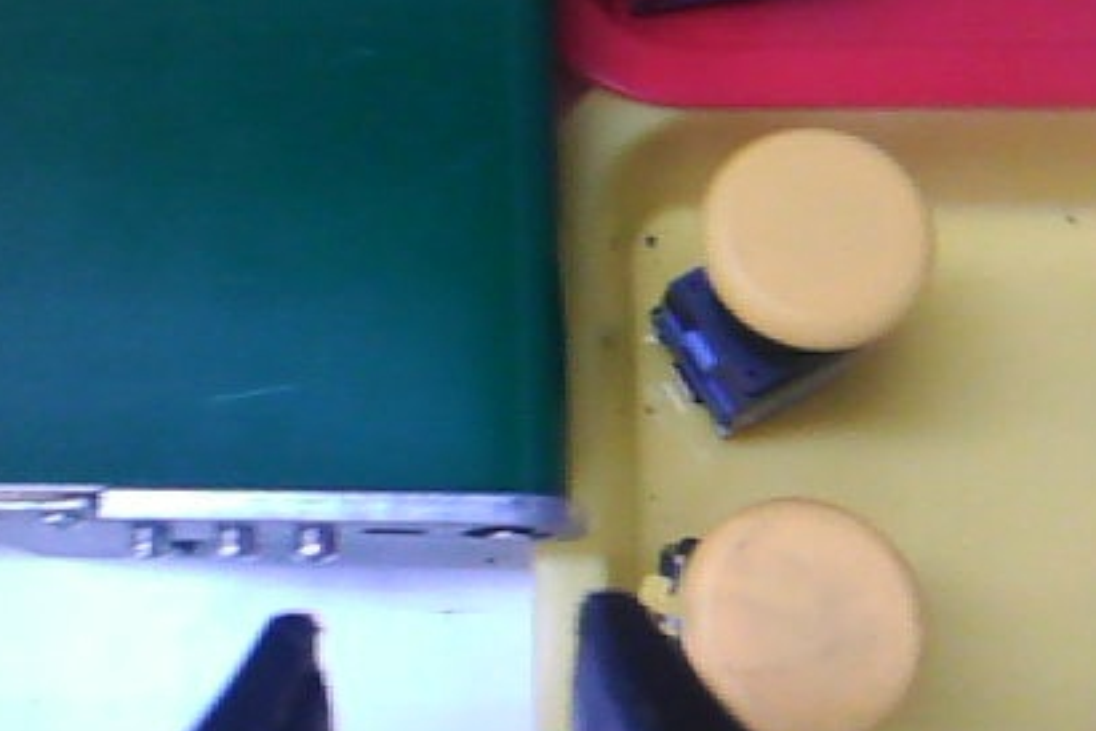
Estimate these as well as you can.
Q: Does the yellow button at (814, 217) fall inside the right half of the frame?
A: yes
Q: Moving the yellow tray at (1070, 438) the greatest distance sideways to touch a side border, which border, right or left, would it touch?
A: left
